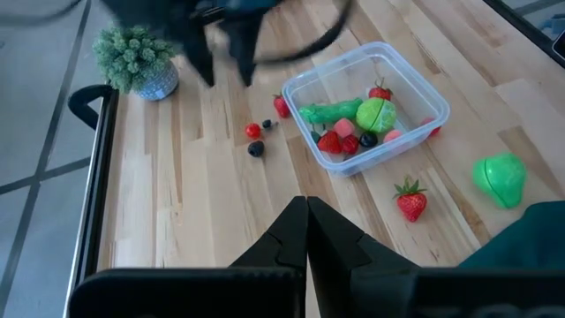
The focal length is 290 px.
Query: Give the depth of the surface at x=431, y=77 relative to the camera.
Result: 443 millimeters.
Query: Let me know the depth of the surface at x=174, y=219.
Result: 424 millimeters.
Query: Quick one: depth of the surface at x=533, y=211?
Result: 306 millimeters.
